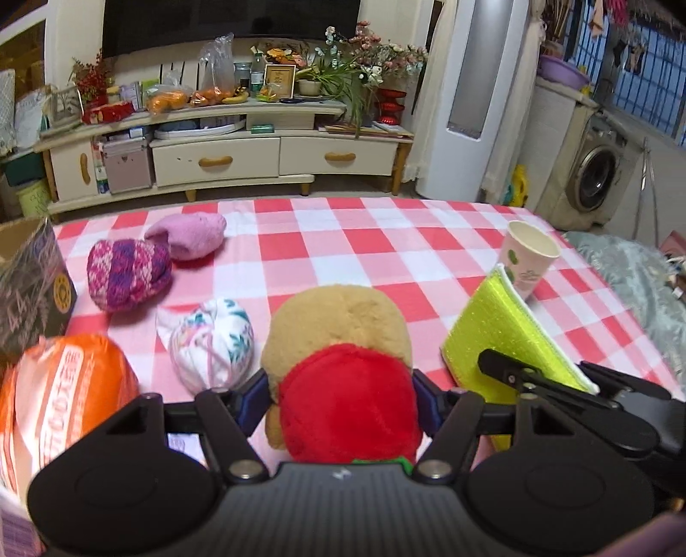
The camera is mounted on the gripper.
Question: Depth order question: does the point at column 391, row 148 come after the point at column 173, row 175 going away from the camera?
(A) No (B) Yes
Answer: (B) Yes

Question: What is the depth value of the point at column 528, row 384?
(A) 54.0 centimeters (B) 22.9 centimeters (C) 35.2 centimeters (D) 14.9 centimeters
Answer: (D) 14.9 centimeters

Question: Along the viewing direction, how far away is the point at column 558, row 230?
(A) 110.8 centimeters (B) 155.5 centimeters
Answer: (B) 155.5 centimeters

Question: Tell me how far it is between the point at column 528, row 384 and the point at column 289, row 127.
(A) 185.0 centimeters (B) 91.1 centimeters (C) 263.8 centimeters (D) 129.8 centimeters
Answer: (D) 129.8 centimeters

Question: Depth to the point at column 289, row 127, please.
(A) 116.0 centimeters (B) 56.9 centimeters (C) 27.9 centimeters (D) 13.7 centimeters
Answer: (A) 116.0 centimeters

Question: what is distance of the point at column 468, row 156 to the camera
(A) 26.5 centimeters (B) 123.2 centimeters (C) 57.1 centimeters (D) 12.3 centimeters
Answer: (B) 123.2 centimeters

